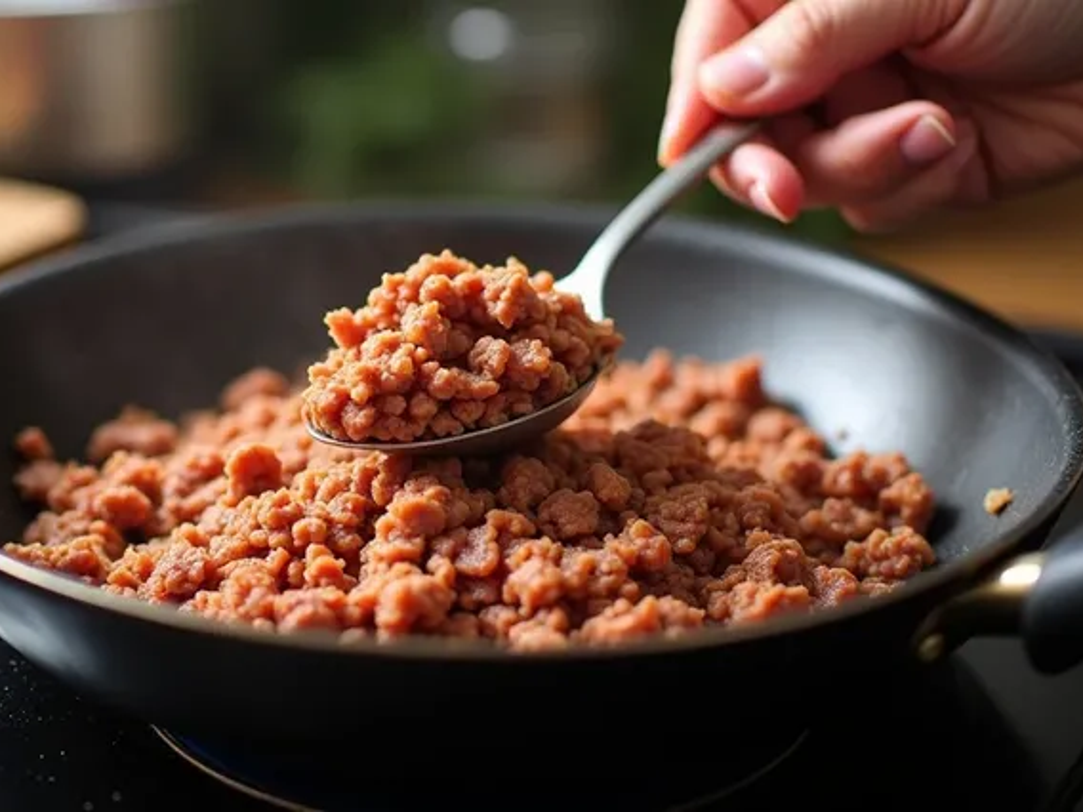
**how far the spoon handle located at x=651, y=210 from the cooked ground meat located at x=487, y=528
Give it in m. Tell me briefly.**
They're about 0.108 m apart.

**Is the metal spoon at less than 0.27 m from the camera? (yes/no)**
no

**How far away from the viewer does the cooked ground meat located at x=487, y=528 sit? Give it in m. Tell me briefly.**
Around 0.453 m.

